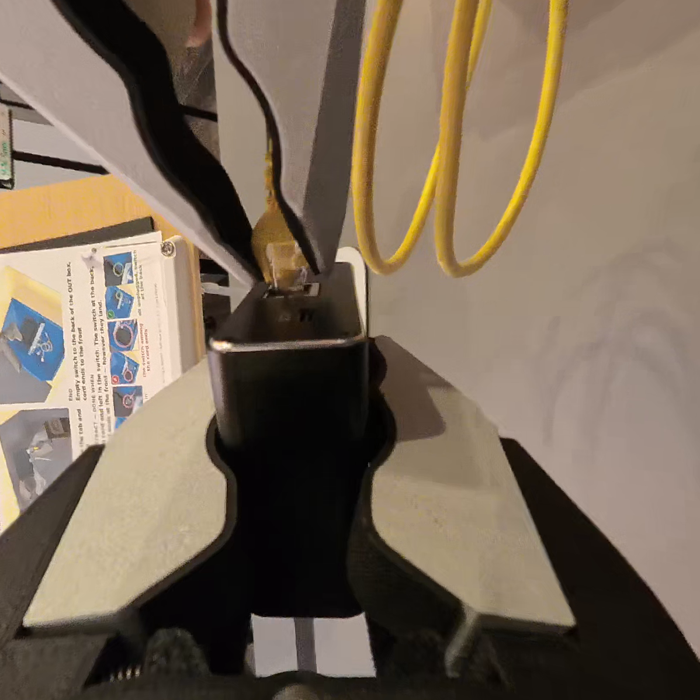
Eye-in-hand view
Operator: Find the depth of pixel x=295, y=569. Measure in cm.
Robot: Estimated at 9.1 centimeters.
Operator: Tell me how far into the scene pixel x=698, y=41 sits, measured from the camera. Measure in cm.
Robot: Somewhere near 26.0 centimeters.
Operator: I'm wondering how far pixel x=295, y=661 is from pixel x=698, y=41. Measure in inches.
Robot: roughly 27.2 inches
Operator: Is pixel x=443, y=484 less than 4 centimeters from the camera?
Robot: nope
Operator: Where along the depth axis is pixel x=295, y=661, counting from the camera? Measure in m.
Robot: 0.587 meters from the camera.
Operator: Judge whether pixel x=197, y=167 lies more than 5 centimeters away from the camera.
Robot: yep
